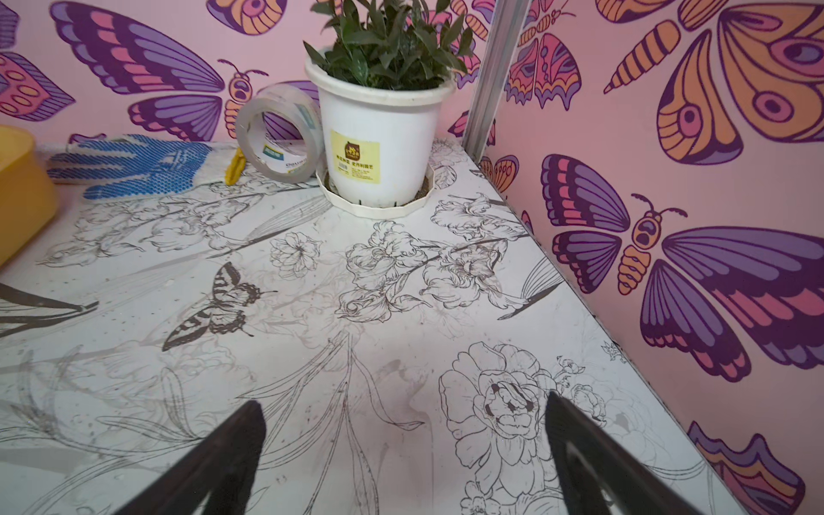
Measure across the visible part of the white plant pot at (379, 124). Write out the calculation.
Physical size ≈ 13.3 cm
Opposite edges: (360, 203), (378, 89)
Size in the image = √((378 − 360)² + (203 − 89)²) = 115 px
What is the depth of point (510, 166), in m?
0.50
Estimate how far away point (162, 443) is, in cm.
19.2
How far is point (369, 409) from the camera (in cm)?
22.2
